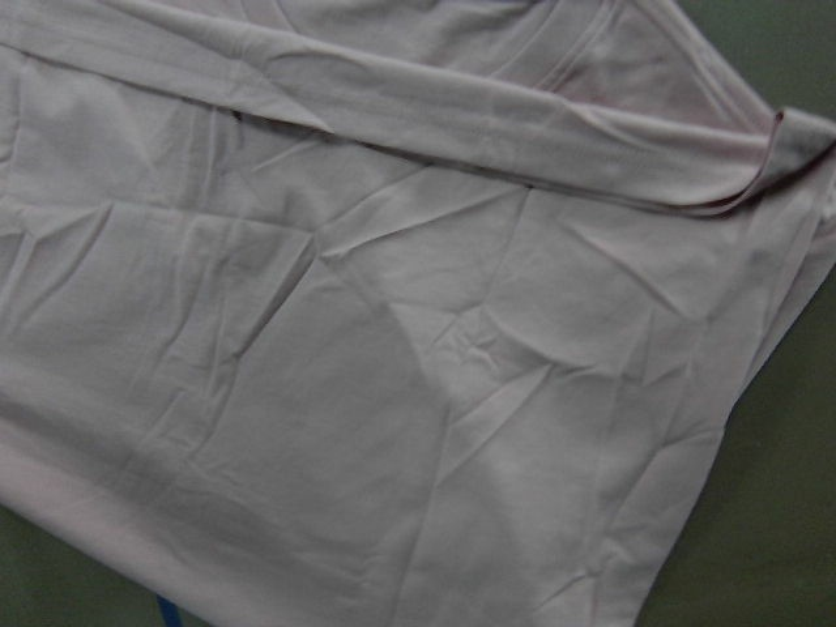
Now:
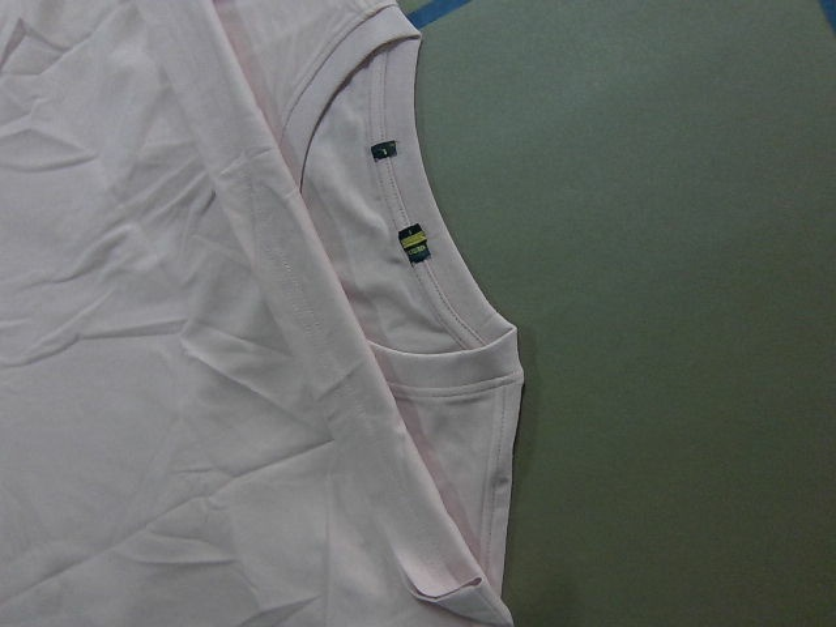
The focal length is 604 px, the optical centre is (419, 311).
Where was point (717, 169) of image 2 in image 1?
out of view
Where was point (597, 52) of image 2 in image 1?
out of view
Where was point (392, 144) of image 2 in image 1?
out of view
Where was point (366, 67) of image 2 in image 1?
out of view
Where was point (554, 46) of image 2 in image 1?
out of view
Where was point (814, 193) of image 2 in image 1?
out of view
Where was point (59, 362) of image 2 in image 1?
out of view
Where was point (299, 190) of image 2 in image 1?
out of view
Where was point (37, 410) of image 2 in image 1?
out of view
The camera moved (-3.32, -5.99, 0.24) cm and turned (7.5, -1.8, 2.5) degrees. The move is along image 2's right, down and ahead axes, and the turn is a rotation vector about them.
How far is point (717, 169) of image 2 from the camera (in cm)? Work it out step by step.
In image 1: out of view, so can't triangulate
Estimated depth ≈ 26.3 cm
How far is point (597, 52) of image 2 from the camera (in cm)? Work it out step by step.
In image 1: out of view, so can't triangulate
Estimated depth ≈ 27.9 cm
